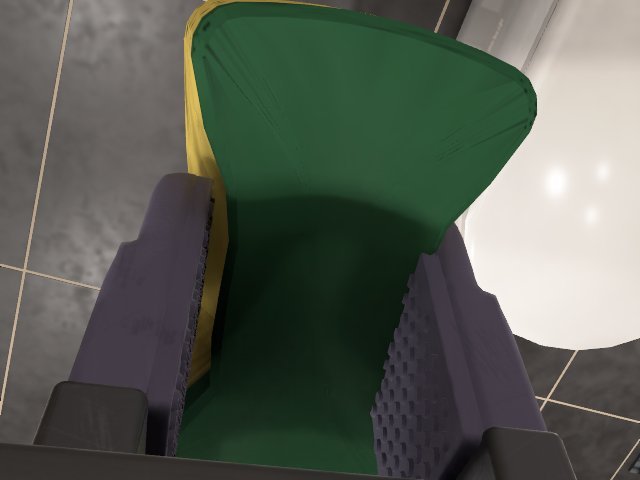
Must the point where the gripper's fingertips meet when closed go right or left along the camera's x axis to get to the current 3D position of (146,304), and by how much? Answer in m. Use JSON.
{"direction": "left", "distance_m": 0.020}

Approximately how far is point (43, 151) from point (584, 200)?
2.988 feet

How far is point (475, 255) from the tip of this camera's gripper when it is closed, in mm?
629

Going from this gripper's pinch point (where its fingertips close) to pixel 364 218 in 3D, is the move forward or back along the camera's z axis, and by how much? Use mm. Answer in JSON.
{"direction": "back", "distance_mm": 18}

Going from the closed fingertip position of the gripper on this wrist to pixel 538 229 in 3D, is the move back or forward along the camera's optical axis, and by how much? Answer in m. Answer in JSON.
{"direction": "forward", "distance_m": 0.591}

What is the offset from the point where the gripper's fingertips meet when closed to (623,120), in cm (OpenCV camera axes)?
(34.1, -13.7, 54.2)

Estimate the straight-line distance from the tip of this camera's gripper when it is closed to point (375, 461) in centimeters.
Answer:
4.8

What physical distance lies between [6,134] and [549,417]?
1.339m

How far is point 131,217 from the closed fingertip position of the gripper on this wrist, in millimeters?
1104

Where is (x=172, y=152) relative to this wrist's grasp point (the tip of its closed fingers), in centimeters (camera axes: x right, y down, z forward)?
(-26.8, -16.7, 99.6)

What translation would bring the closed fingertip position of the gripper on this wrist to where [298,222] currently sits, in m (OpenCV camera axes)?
(0.001, -0.008, -0.020)

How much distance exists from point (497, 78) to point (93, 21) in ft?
3.484

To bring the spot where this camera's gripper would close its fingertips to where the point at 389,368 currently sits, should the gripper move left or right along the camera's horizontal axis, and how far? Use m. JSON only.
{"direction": "right", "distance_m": 0.018}

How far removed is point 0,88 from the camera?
105.4 centimetres

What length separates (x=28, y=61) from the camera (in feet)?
3.409

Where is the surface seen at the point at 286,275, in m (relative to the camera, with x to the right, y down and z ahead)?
(-0.006, 0.007, 0.115)

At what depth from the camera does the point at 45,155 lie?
3.643 feet

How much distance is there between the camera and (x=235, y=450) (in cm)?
13.3

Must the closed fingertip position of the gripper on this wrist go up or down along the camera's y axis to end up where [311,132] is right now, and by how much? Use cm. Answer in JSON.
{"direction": "up", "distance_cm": 2.3}

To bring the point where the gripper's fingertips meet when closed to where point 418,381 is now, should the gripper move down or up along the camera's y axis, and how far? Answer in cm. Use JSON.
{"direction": "down", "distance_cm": 1.9}
